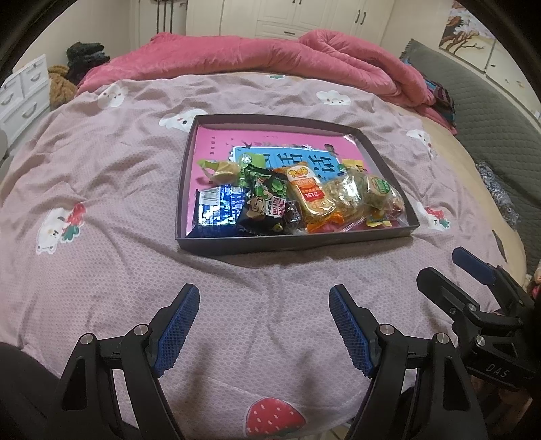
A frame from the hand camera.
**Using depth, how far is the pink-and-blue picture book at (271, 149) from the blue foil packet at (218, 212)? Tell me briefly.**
My estimate is 0.157 metres.

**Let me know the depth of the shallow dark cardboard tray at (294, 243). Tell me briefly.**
Looks like 0.201 metres.

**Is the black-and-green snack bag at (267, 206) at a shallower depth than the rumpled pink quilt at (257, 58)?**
yes

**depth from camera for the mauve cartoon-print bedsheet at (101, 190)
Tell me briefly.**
The mauve cartoon-print bedsheet at (101, 190) sits about 0.217 metres away.

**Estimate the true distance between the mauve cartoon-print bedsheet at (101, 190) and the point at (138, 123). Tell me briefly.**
I get 0.159 metres.

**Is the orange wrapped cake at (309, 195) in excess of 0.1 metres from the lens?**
yes

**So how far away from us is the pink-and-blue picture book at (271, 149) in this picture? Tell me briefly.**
The pink-and-blue picture book at (271, 149) sits about 0.299 metres away.

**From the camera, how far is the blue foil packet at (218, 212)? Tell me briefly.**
Depth: 0.196 metres.

